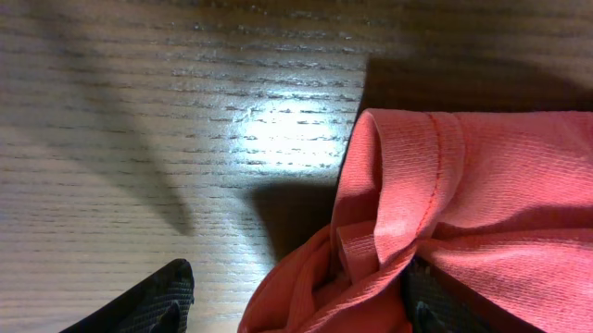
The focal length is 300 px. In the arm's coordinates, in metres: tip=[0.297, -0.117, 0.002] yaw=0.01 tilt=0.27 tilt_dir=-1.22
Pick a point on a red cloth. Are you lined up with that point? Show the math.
Red cloth: at (466, 185)
Going straight down, the gripper lands at: (292, 233)
Gap right in the image: about 0.047 m
Gap up in the image: about 0.031 m
Image right, in the arm's axes = (cos(yaw), sin(yaw)) = (cos(0.01), sin(0.01)) = (1.000, 0.010)
Image up, in the arm's axes = (-sin(yaw), cos(yaw)) = (-0.010, 1.000)
Move = gap right * image right + gap up * image up = 0.047 * (1.000, 0.010) + 0.031 * (-0.010, 1.000) = (0.047, 0.031) m
New position = tip + move = (0.297, -0.117) + (0.047, 0.031) = (0.344, -0.086) m
Length of the move = sqrt(0.047^2 + 0.031^2) = 0.056 m
Lined up (within 0.02 m)? 0.056 >= 0.02, so no
